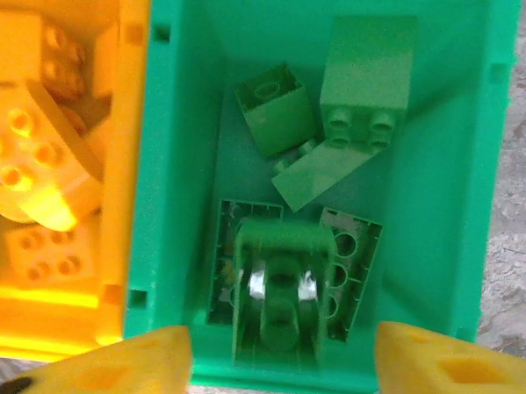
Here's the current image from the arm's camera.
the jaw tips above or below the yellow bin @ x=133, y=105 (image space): below
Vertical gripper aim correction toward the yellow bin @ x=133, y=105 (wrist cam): up
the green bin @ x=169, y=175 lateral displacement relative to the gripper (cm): 4 left
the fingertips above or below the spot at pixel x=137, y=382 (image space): above
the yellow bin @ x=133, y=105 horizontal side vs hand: left
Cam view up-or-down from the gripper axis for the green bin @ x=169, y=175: up
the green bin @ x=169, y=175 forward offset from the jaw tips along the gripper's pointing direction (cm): 4
